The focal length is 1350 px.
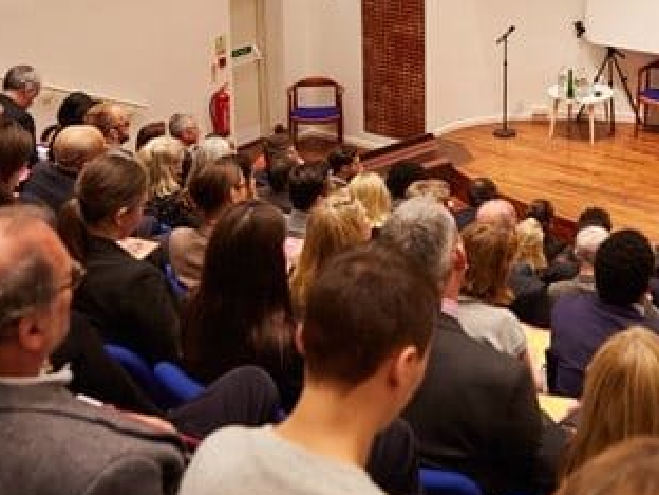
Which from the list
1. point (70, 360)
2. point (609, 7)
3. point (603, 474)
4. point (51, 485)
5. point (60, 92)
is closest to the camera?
point (603, 474)

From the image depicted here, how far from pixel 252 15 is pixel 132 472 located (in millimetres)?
9894

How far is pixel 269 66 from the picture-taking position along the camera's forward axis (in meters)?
11.6

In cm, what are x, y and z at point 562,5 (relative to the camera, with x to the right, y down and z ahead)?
(198, -206, 1132)

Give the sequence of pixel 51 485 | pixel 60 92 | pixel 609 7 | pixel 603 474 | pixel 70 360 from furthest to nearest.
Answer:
pixel 609 7 > pixel 60 92 > pixel 70 360 > pixel 51 485 > pixel 603 474

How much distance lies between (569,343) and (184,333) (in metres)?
1.37

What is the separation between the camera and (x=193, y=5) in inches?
402

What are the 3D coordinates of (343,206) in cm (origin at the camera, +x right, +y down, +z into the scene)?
(4, -11, 353)

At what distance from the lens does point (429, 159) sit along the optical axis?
10422mm

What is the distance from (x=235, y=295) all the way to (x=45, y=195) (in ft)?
6.57

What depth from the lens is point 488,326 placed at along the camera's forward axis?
139 inches

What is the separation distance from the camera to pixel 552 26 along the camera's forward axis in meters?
11.4

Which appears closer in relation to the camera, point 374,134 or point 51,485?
point 51,485

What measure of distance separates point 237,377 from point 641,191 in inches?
289

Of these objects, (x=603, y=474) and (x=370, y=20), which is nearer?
(x=603, y=474)

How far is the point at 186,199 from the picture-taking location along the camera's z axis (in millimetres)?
5725

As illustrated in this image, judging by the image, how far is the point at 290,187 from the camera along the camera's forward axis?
18.0 feet

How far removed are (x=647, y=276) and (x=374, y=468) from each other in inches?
75.2

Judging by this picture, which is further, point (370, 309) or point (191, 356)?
point (191, 356)

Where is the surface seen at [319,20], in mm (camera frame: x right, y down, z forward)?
(-77, -1943, 11621)

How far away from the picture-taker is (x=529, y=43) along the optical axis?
11.4 meters

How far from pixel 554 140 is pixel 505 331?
7626mm

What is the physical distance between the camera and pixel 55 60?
9.17 m
